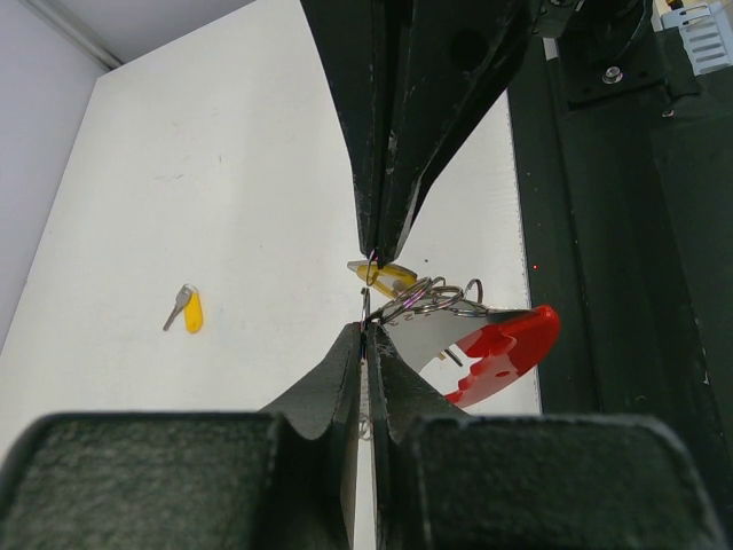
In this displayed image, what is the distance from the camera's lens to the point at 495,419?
1.34 inches

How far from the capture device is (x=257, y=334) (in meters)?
0.43

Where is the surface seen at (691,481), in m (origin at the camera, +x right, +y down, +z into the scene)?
(0.023, 0.014, 0.032)

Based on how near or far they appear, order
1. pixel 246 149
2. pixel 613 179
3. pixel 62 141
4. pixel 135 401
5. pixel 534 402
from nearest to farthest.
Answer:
pixel 534 402, pixel 613 179, pixel 135 401, pixel 246 149, pixel 62 141

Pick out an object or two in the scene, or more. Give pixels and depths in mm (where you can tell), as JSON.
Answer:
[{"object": "keys", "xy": [387, 272]}, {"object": "keyring", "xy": [430, 301]}, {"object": "black base plate", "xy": [620, 228], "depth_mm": 318}]

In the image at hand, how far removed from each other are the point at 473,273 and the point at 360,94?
0.27 metres

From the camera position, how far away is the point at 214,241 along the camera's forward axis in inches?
19.85

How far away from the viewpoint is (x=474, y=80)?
9.6 cm

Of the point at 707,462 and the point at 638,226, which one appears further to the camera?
the point at 638,226

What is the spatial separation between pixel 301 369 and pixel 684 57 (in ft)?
1.29

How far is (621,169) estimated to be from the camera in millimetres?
332

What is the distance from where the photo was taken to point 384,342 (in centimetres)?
12.6

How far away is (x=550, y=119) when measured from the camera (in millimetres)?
377

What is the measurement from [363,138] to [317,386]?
0.210 ft

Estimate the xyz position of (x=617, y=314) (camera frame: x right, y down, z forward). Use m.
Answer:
(0.167, 0.022, 0.300)

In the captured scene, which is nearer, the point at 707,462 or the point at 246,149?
the point at 707,462

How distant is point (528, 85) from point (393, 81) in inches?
13.75

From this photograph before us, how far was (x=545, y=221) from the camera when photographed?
0.35 m
